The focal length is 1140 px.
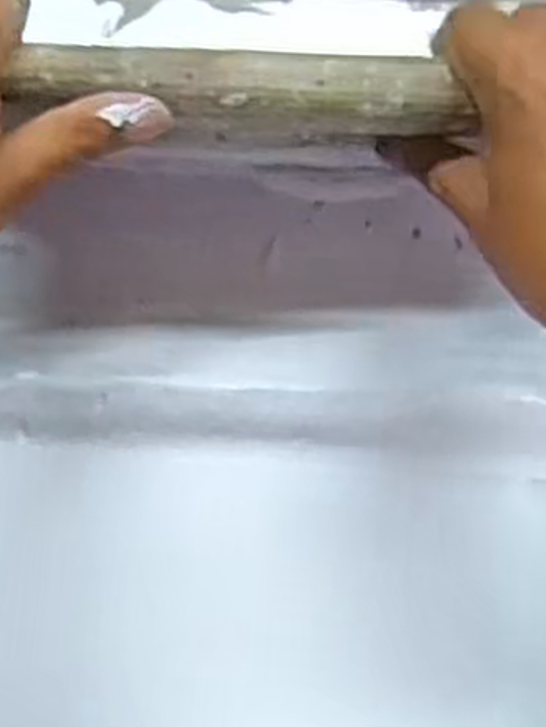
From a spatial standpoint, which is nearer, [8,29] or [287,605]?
[8,29]

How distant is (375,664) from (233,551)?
7.8 centimetres

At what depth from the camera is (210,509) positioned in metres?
0.490

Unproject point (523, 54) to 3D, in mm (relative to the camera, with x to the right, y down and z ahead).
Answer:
(83, -103, 389)

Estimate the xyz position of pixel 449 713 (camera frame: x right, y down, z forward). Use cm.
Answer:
(7.5, 15.0, 48.8)

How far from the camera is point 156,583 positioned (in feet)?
1.591

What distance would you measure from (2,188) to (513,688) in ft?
0.980

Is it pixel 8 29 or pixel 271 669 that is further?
pixel 271 669

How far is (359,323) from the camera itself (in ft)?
1.670

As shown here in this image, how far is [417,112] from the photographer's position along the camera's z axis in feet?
1.364

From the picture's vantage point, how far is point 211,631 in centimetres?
48.5

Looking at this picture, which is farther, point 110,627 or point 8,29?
point 110,627

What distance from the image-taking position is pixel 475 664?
492mm

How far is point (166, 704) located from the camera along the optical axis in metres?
0.479

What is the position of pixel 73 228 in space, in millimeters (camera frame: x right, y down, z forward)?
(-90, -60, 509)

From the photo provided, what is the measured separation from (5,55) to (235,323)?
0.167m

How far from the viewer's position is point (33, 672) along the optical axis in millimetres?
473

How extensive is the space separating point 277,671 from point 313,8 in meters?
0.305

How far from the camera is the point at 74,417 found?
485 mm

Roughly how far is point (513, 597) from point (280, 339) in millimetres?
151

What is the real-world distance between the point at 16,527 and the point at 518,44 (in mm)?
276
